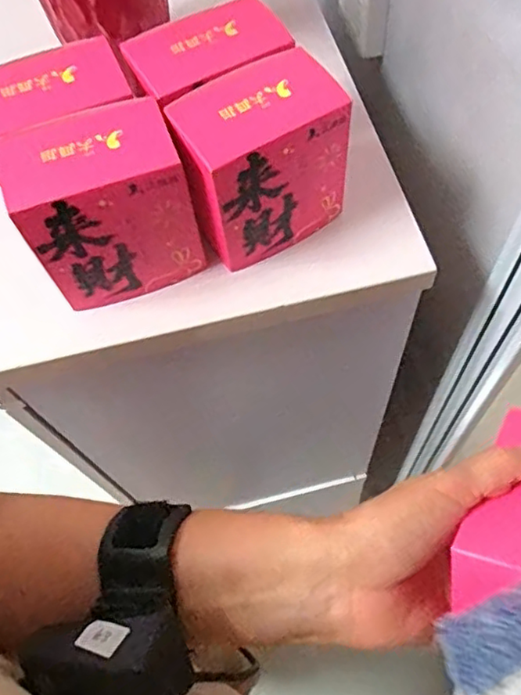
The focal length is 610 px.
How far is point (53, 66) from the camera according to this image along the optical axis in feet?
1.326

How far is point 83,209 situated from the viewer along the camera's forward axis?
0.364m

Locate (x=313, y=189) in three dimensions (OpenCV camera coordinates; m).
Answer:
(0.037, -0.111, 0.423)

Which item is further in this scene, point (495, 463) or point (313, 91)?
point (313, 91)

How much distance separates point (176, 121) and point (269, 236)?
10.4 cm

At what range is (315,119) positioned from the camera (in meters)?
0.371

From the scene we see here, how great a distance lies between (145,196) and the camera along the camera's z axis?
373 millimetres

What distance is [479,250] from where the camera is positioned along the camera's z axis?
53.2cm

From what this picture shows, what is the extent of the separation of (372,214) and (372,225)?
0.011 m

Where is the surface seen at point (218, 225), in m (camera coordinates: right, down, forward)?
(-0.027, -0.080, 0.400)

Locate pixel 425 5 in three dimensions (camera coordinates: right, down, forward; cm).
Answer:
(15.2, -31.7, 54.7)

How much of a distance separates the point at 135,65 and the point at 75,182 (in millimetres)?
105

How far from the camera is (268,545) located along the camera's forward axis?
0.266 metres

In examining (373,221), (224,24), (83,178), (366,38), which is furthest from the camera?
(366,38)

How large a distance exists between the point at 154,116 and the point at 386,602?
0.302 metres

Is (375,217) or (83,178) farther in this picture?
(375,217)

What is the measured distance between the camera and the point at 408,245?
452 millimetres

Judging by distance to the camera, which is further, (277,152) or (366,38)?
(366,38)

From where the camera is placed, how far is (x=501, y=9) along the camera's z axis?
0.420 metres

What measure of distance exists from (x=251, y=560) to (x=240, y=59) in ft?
1.025

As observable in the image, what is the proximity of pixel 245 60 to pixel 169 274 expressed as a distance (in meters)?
0.154

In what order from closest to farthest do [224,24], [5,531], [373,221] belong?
[5,531] → [224,24] → [373,221]

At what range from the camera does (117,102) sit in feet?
1.272
